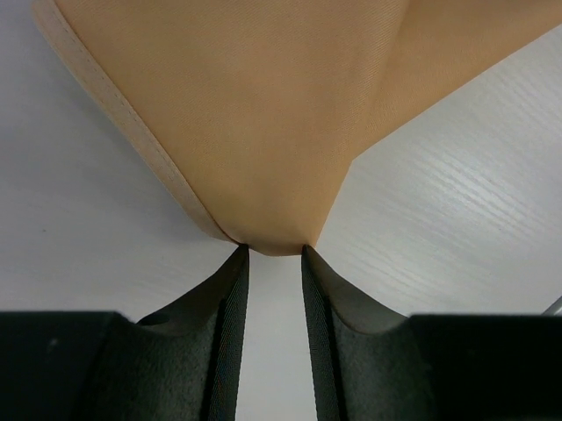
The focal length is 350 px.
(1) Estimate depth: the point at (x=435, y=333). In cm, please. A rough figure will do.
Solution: About 3 centimeters from the camera.
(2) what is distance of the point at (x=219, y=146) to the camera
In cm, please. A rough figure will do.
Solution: 13 centimeters from the camera.
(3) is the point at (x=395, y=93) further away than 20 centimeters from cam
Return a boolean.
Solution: false
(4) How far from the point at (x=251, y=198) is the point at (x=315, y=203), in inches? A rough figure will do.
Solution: Roughly 1 inch in a straight line.
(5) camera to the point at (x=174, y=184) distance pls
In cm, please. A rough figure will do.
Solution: Its depth is about 13 centimeters.
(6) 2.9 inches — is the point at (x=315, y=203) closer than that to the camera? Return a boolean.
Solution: false
